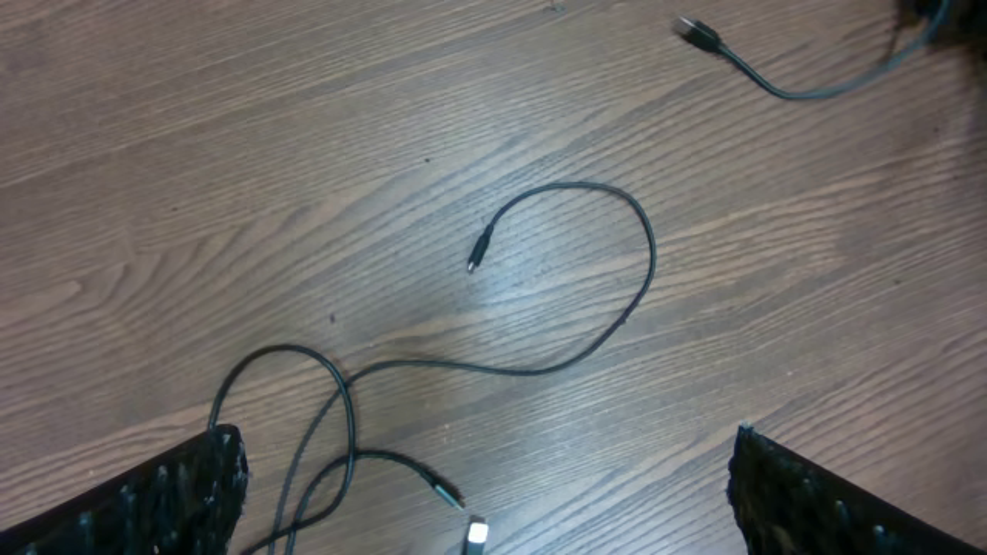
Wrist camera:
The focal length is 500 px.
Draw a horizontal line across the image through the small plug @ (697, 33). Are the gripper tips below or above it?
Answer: below
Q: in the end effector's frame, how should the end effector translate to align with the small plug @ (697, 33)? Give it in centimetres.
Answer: right 17.2 cm, then up 7.3 cm
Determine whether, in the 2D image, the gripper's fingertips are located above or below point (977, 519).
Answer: above
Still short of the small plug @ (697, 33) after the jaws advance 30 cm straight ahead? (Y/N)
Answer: Y
